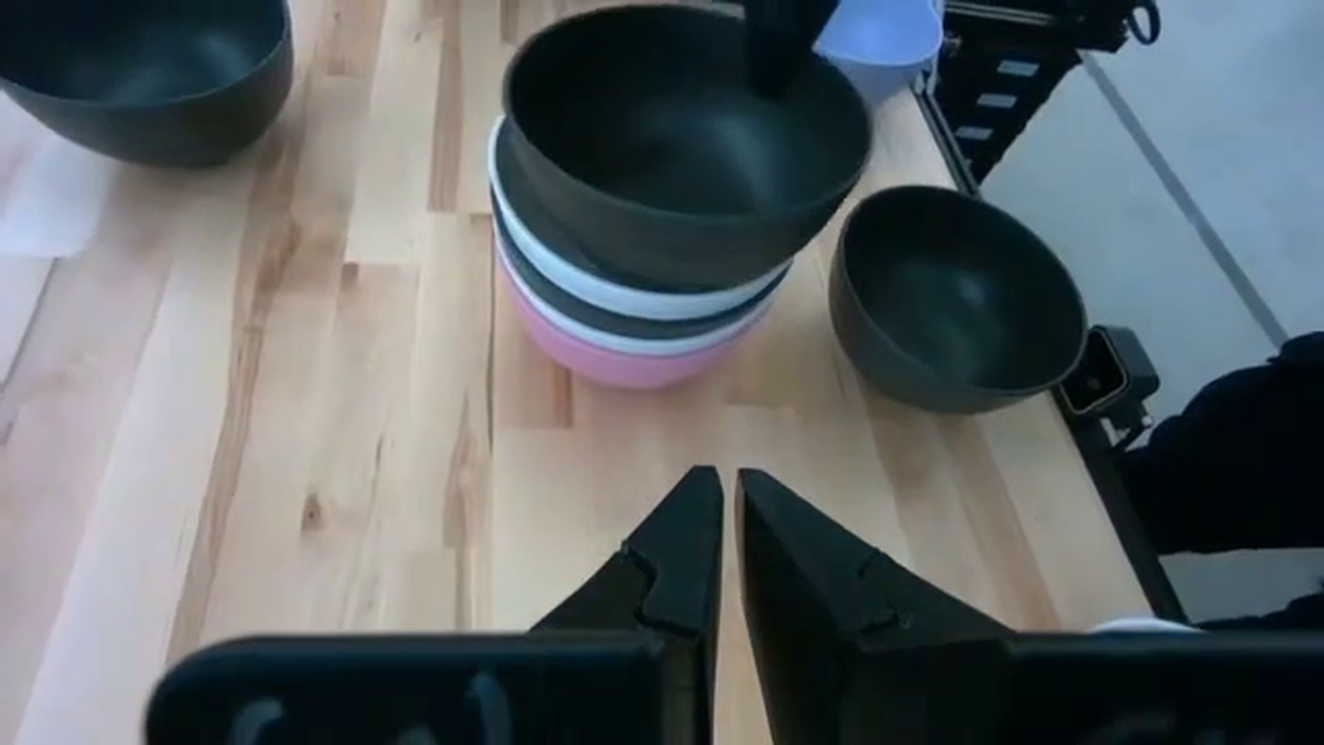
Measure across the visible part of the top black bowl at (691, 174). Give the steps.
True span: about 14.2 cm
Edges: (510, 66), (827, 217)
Apparent span = sqrt((827 - 510)^2 + (217 - 66)^2) = 351 px
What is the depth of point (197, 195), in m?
0.40
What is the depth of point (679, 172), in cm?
33.8
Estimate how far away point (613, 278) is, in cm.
27.1
